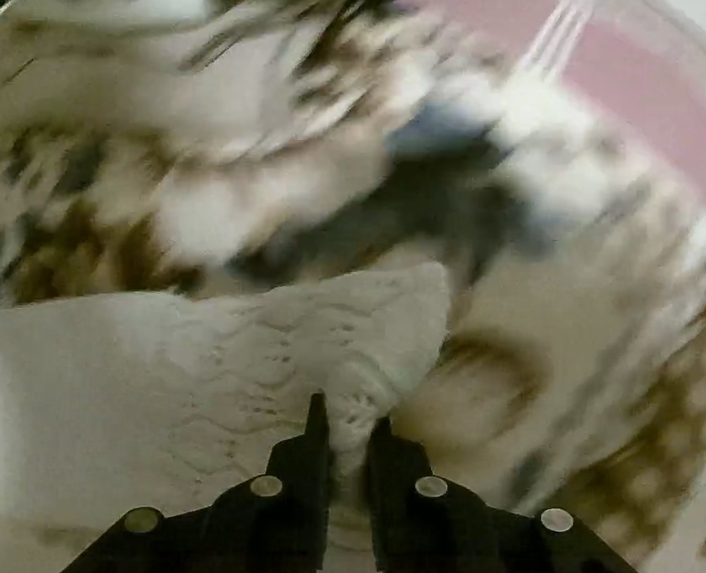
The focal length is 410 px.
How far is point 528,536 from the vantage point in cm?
5.7

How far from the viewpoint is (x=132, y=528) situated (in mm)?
56

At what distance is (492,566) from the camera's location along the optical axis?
48 mm

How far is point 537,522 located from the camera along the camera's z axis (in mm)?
58

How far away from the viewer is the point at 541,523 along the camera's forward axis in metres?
0.057

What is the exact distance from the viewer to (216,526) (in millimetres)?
57
